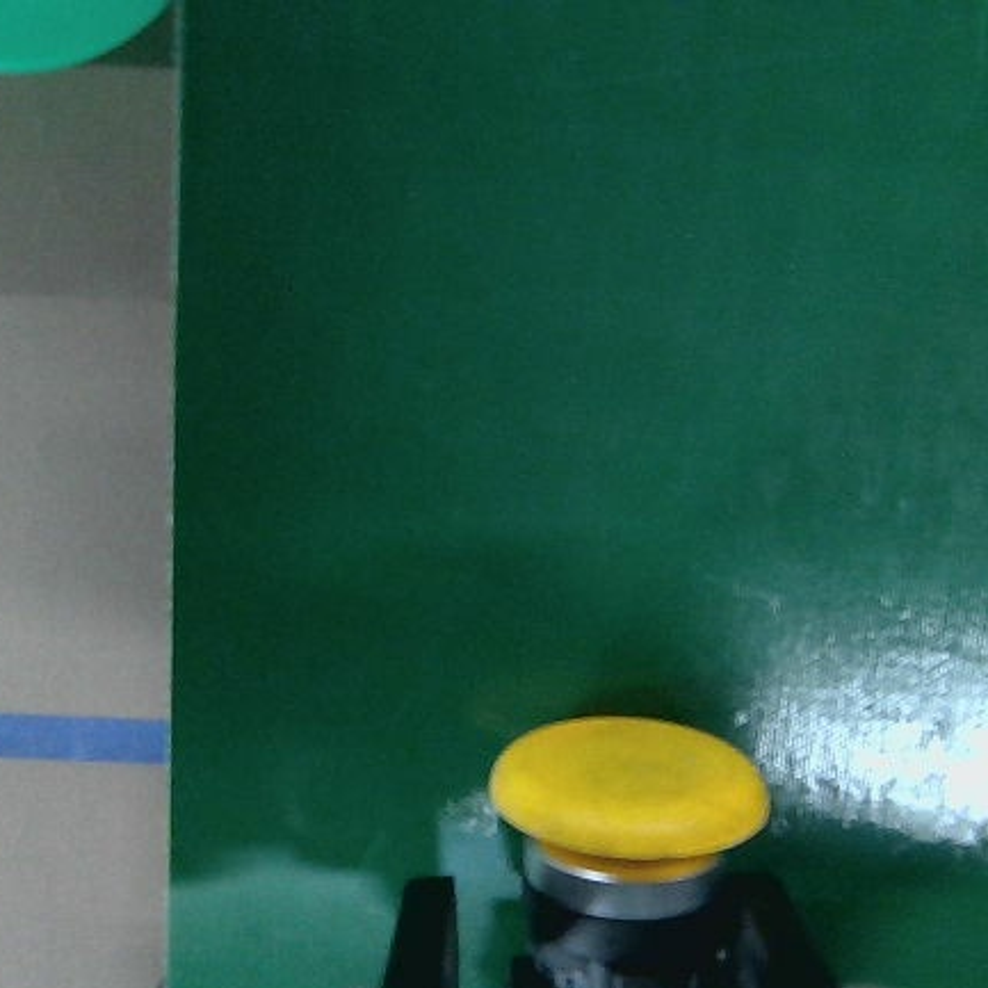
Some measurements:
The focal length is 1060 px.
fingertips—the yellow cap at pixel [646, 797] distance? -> Around 2.9 centimeters, I'd say.
